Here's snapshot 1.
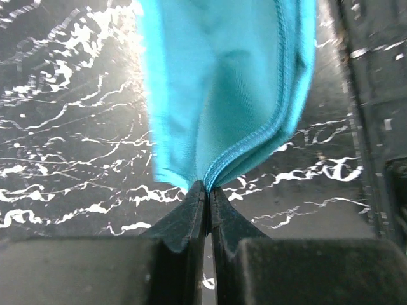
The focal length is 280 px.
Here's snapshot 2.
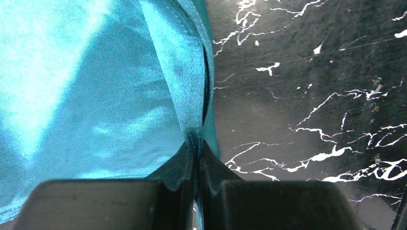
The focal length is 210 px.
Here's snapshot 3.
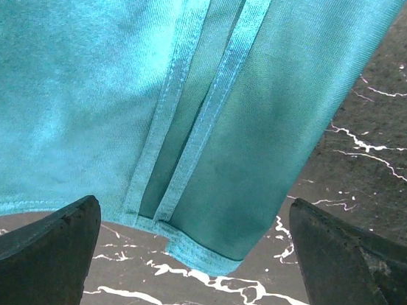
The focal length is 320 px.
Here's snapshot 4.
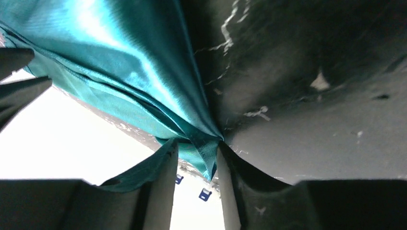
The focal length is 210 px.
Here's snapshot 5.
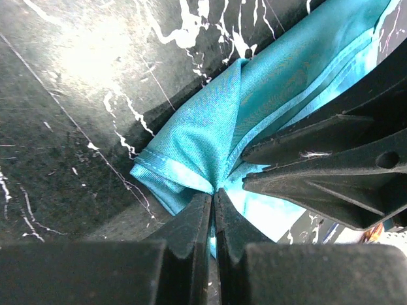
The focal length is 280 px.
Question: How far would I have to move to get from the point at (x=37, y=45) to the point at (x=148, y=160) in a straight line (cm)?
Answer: 6 centimeters.

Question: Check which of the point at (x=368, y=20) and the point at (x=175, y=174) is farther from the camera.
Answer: The point at (x=368, y=20).

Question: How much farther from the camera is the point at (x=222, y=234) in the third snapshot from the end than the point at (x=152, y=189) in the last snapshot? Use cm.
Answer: 3 centimeters.

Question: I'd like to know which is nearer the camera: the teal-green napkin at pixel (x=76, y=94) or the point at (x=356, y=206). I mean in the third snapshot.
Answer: The teal-green napkin at pixel (x=76, y=94).

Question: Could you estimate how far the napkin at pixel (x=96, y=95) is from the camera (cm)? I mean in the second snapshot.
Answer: 15 centimeters.

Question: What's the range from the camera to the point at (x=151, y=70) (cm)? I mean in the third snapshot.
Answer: 14 centimeters.

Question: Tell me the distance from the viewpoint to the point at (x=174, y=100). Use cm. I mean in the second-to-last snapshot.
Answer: 10 centimeters.

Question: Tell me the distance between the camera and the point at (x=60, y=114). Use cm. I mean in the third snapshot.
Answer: 15 centimeters.

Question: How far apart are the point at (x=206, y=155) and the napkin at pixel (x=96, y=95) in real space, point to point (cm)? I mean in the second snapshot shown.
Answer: 9 centimeters.

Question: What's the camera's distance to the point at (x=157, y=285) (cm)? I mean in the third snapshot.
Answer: 22 centimeters.

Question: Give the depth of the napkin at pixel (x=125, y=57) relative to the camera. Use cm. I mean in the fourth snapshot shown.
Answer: 10 centimeters.

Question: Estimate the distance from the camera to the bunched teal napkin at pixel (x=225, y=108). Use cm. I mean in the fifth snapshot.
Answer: 14 centimeters.

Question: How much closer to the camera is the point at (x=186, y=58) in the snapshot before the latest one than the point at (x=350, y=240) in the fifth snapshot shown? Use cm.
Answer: 48 centimeters.

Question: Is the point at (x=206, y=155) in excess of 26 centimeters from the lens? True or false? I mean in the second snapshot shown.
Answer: False.

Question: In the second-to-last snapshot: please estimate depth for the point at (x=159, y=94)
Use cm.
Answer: 11 centimeters.

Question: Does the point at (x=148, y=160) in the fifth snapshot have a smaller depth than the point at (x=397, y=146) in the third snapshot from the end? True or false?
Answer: True.

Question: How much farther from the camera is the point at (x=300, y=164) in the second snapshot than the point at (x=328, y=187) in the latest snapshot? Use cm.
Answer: 4 centimeters.

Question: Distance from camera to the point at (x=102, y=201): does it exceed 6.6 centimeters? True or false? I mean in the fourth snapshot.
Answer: False.

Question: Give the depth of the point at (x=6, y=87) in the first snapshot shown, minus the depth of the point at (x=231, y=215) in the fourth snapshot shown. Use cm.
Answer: 31 centimeters.

